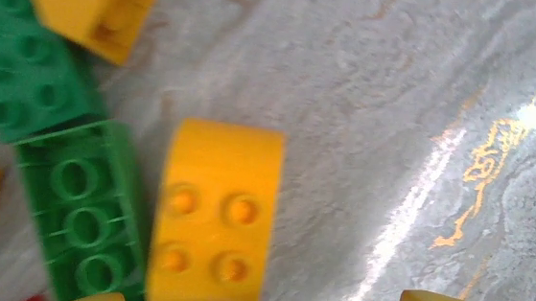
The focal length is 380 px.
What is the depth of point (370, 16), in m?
0.137
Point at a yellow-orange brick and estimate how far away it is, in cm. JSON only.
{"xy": [215, 219], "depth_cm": 10.3}
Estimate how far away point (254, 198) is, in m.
0.102
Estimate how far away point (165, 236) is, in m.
0.103
